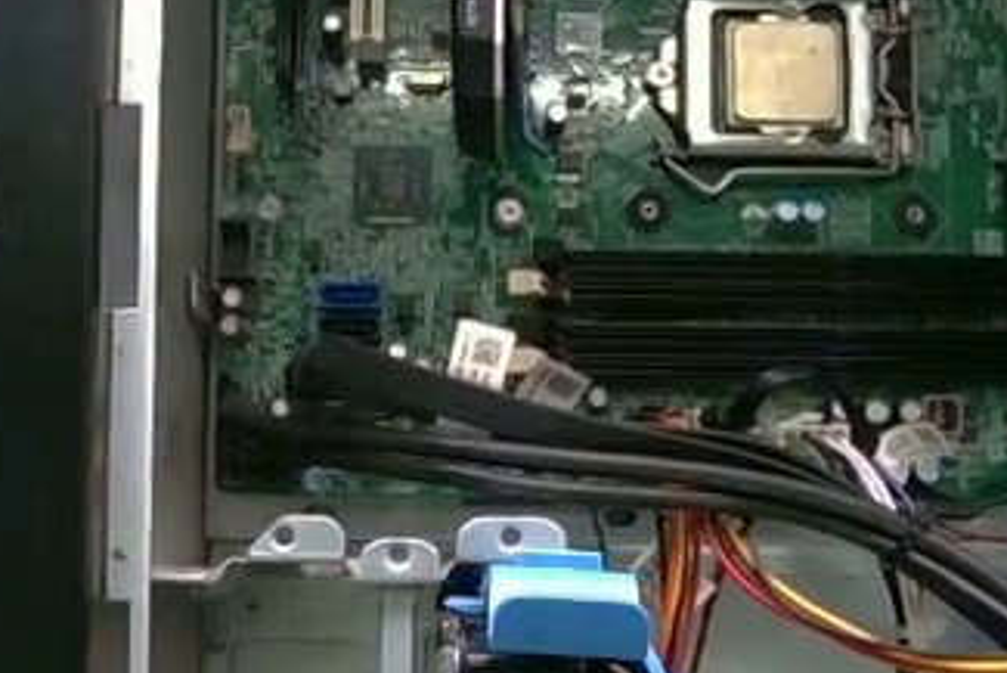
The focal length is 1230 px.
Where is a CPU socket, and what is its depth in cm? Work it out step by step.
Position in the image: (766, 85)
Edges: (652, 94), (912, 89)
Size in the image = √((912 - 652)² + (94 - 89)²) = 260 px
Physical size ≈ 7.3 cm
Depth = focal length · physical size / size in the image = 1230 · 7.3 / 260 = 34.5 cm
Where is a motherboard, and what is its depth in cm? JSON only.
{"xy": [655, 63], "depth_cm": 34.0}
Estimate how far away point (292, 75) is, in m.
0.338
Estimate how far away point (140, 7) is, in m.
0.189
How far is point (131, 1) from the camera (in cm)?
18.8
